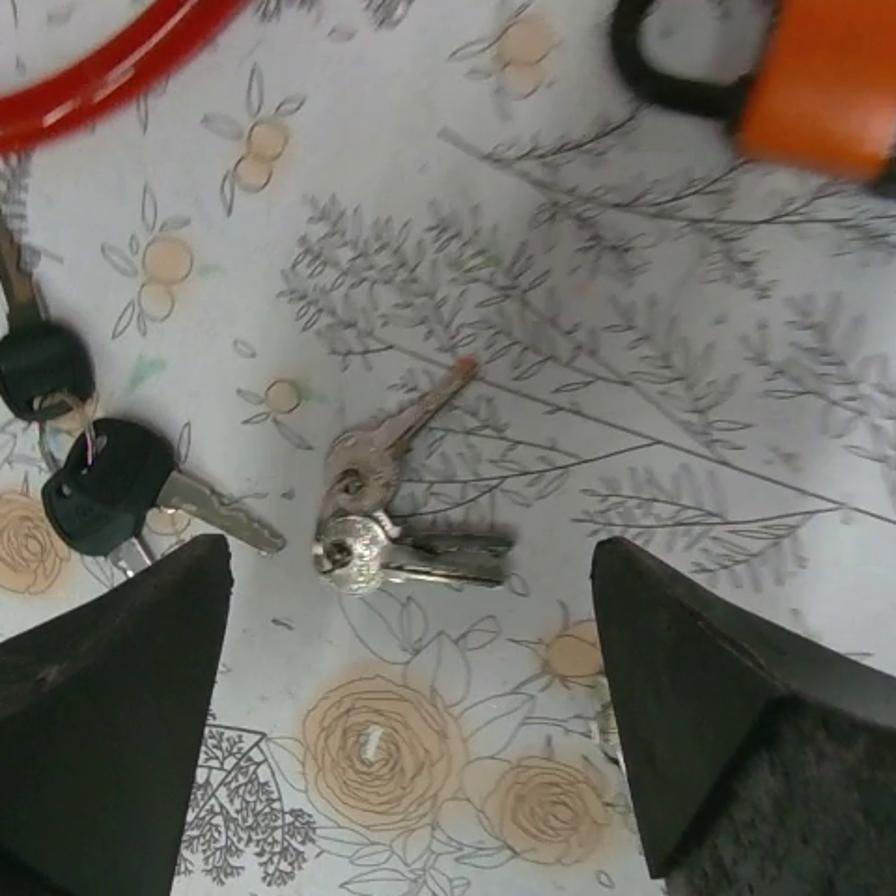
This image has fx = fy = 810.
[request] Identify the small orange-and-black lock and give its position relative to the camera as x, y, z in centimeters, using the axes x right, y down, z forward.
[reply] (8.1, -6.3, 14.2)
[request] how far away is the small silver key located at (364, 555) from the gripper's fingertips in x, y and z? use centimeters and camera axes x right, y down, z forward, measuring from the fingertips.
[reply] (-1.1, 0.4, 3.8)
